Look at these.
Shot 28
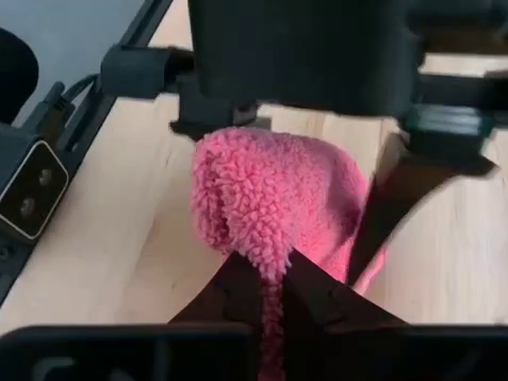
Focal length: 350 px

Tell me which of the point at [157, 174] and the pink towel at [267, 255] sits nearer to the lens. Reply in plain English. The pink towel at [267, 255] is the nearer one.
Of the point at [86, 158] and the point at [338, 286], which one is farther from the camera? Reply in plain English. The point at [86, 158] is further away.
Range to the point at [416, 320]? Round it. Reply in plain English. About 22 cm.
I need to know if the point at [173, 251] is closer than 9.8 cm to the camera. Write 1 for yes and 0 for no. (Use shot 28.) 0
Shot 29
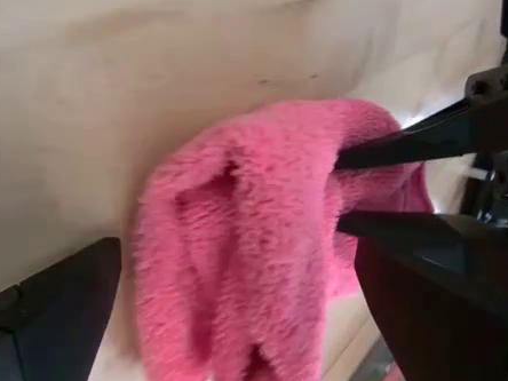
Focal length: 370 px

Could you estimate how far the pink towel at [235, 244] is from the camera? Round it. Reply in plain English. 11 cm or so.
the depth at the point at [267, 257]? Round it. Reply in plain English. I'd say 11 cm.
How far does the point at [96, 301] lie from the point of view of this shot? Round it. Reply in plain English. 9 cm, roughly.
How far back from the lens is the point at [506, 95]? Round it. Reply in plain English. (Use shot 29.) I'd say 13 cm.
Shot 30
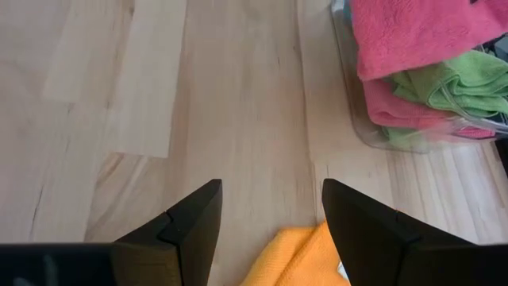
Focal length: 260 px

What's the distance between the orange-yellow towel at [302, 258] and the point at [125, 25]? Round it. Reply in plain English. About 26 cm.
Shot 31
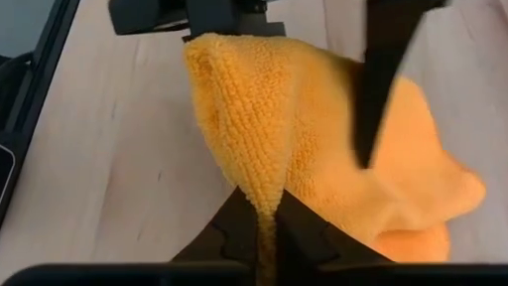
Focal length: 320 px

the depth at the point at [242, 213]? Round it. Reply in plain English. Close to 8 cm.
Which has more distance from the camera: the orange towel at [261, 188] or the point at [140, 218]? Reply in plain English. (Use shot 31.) The point at [140, 218] is further away.
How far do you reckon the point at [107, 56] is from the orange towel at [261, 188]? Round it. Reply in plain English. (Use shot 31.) ~19 cm
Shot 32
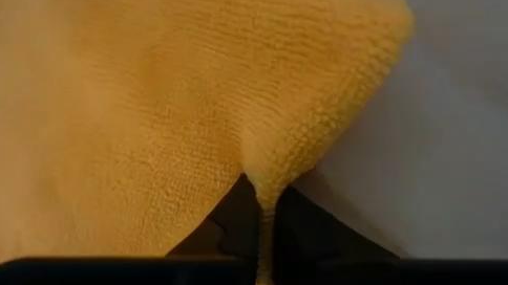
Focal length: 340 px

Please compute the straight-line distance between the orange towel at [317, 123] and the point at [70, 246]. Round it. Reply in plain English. About 11 cm, straight-line.
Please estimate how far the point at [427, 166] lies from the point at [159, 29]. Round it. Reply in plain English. It's about 9 cm.
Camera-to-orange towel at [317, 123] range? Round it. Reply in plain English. Looks like 9 cm.
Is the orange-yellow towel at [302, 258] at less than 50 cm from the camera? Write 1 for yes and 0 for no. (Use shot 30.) 1
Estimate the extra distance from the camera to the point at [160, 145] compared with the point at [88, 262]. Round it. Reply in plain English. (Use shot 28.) 4 cm farther.
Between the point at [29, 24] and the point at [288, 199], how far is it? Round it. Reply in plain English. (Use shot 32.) Somewhere around 12 cm.
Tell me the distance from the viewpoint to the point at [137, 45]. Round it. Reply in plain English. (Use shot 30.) 23 cm.
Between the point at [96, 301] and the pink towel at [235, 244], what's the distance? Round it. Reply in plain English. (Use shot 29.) Around 4 cm.
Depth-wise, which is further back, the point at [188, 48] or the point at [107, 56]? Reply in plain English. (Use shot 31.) The point at [107, 56].
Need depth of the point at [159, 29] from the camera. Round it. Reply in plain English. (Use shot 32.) 11 cm or so.
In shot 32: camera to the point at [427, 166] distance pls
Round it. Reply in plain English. 9 cm or so.
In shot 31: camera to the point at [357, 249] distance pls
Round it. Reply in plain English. Approximately 6 cm.
